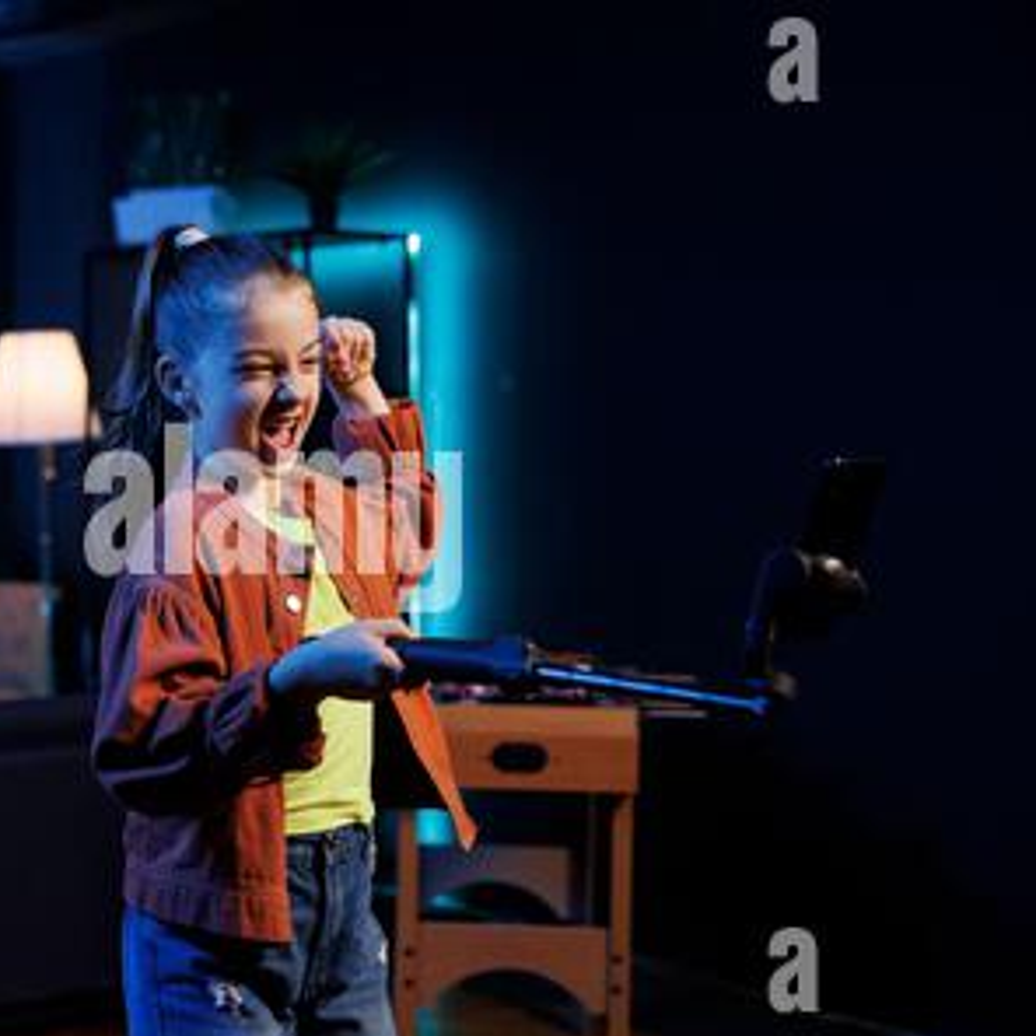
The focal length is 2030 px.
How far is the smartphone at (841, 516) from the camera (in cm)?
133.5
